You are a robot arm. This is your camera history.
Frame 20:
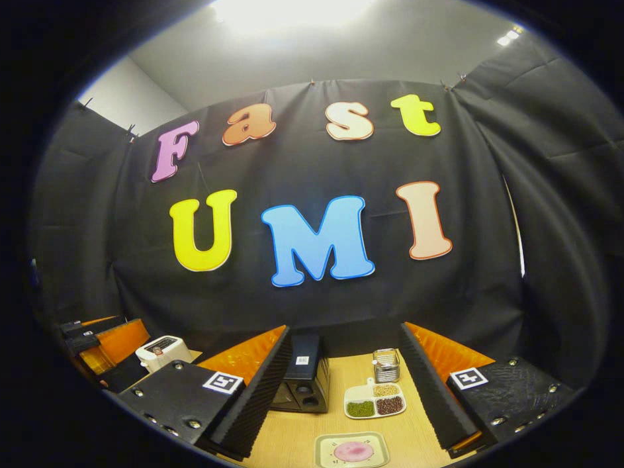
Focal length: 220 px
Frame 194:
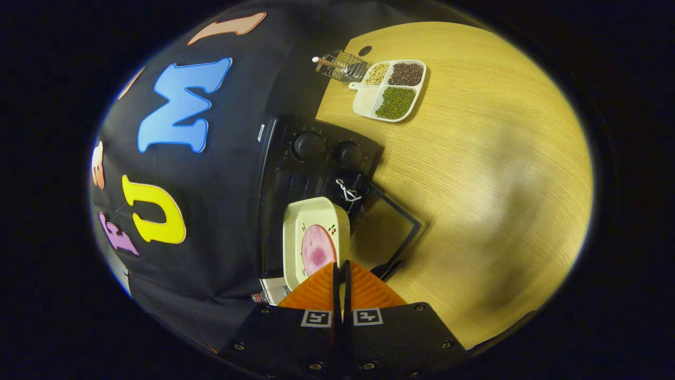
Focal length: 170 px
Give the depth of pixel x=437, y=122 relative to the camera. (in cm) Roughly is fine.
About 20 cm from the camera.
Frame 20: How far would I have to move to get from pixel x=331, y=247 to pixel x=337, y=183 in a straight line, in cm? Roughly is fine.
Close to 25 cm.
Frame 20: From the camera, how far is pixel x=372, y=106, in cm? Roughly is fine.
76 cm, roughly.
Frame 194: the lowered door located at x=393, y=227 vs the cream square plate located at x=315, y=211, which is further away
The lowered door lies farther out.
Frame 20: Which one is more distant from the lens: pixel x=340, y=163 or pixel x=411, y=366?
Pixel x=340, y=163, it's more distant.
